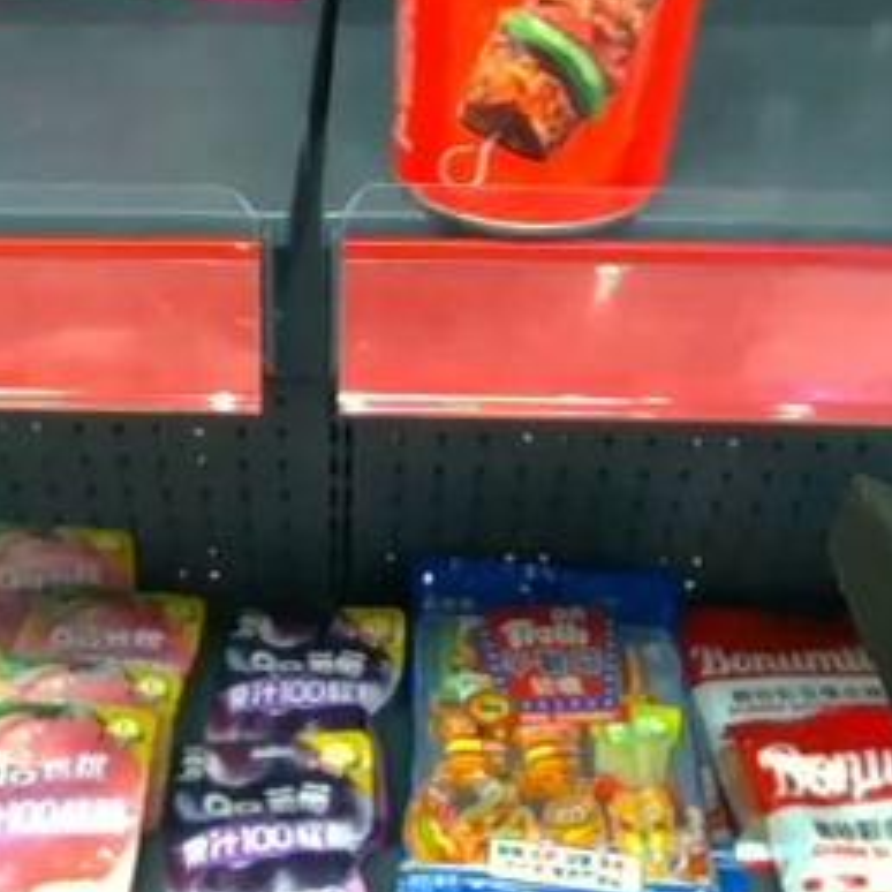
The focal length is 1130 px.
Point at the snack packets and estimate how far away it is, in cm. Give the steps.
Pixel: (250, 838)
Opposite edges: (172, 801), (389, 820)
Size in the image = √((389 − 172)² + (820 − 801)²) = 218 px
Physical size ≈ 11.8 cm
Depth = focal length × physical size / size in the image = 1130 × 11.8 / 218 = 61.2 cm
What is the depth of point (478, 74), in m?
0.24
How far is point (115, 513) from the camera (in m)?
0.70
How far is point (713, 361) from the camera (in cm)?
25.2
